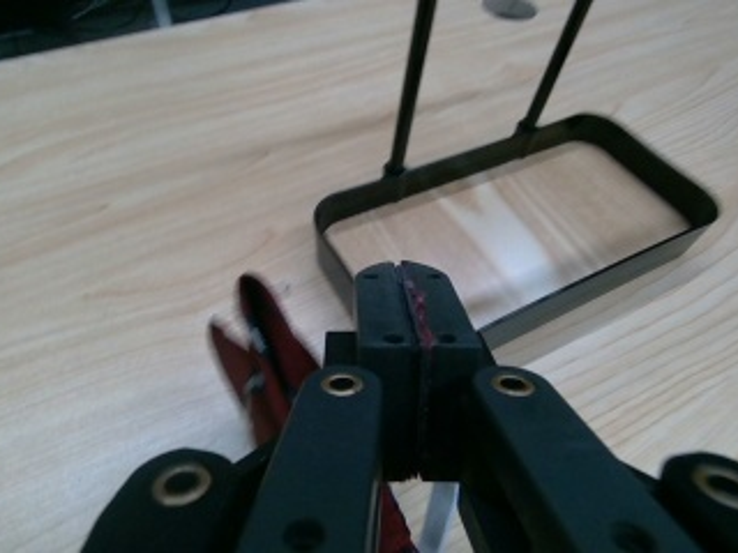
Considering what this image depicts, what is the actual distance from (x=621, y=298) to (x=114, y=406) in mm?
247

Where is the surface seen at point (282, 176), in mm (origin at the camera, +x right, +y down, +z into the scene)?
(-52, -60, 296)

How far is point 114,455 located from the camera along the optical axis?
19.4 cm

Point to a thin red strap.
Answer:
[266, 351]

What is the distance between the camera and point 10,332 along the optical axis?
221 millimetres

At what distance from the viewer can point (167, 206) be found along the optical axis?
0.901ft

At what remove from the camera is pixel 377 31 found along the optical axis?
40.4 centimetres

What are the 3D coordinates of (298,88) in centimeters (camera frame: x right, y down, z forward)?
(-5.0, -13.2, 35.0)

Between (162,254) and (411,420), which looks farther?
(162,254)

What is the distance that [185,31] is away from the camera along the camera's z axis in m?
0.385

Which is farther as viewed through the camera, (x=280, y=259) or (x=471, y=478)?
(x=280, y=259)

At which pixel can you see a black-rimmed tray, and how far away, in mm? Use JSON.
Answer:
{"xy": [552, 302], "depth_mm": 226}

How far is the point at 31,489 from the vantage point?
184 mm

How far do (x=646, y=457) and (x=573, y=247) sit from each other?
0.350 ft

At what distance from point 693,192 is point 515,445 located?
0.897 feet

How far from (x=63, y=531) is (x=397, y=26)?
403 millimetres

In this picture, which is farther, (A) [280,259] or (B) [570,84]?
(B) [570,84]

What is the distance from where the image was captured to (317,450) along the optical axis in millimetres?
59

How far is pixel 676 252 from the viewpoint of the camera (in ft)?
0.875
